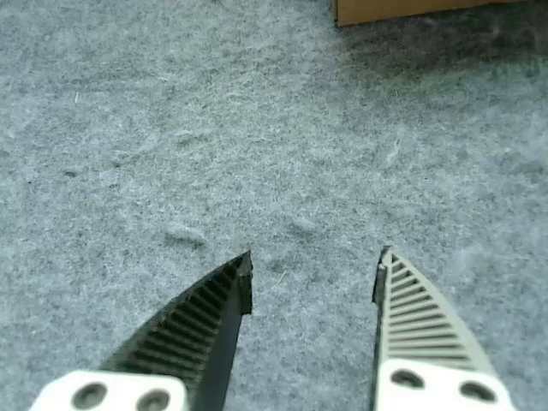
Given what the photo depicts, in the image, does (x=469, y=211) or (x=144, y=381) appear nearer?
(x=144, y=381)

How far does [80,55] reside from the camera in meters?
0.203

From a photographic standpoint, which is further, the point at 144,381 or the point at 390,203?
the point at 390,203

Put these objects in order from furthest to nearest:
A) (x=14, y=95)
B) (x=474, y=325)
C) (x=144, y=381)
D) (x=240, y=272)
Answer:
(x=14, y=95)
(x=474, y=325)
(x=240, y=272)
(x=144, y=381)

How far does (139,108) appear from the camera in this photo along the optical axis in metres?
0.188

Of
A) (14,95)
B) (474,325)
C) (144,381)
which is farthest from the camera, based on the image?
(14,95)

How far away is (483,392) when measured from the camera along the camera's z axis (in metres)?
0.073

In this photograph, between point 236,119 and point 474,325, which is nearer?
point 474,325

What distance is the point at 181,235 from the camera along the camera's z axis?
167 millimetres

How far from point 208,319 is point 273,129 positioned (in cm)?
9.8

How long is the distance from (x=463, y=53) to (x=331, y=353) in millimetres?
134

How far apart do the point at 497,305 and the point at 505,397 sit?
80mm

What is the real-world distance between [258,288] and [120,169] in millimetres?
86

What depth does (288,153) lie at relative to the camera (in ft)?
0.552

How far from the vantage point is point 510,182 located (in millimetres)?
148

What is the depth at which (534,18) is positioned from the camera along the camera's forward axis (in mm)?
160

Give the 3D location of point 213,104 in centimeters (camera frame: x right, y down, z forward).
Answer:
(-2.8, -4.7, 18.0)

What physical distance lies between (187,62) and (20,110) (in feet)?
0.306

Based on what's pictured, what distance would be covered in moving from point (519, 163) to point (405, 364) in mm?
110

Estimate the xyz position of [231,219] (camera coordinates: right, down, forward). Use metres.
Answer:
(-0.018, 0.006, 0.166)

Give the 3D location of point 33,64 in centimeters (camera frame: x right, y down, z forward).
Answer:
(-12.9, -7.6, 20.8)

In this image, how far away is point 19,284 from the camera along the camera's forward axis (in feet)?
0.578

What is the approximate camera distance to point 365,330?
14.7cm
